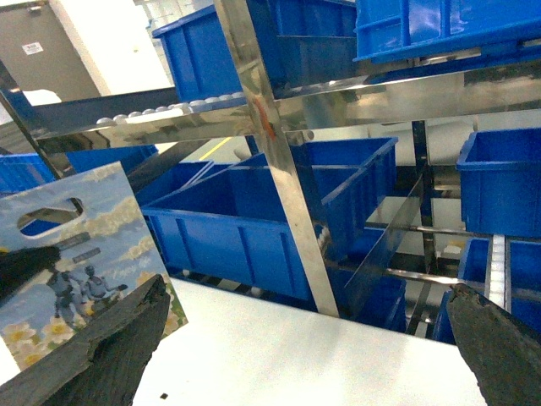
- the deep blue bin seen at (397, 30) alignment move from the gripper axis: right 8.4 centimetres / up 6.1 centimetres
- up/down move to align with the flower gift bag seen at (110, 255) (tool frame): down 12.2 centimetres
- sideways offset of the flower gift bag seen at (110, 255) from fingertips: left 16.4 centimetres
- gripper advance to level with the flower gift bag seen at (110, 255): 16.7 centimetres
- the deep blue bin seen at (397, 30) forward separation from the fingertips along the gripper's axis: 22.3 centimetres
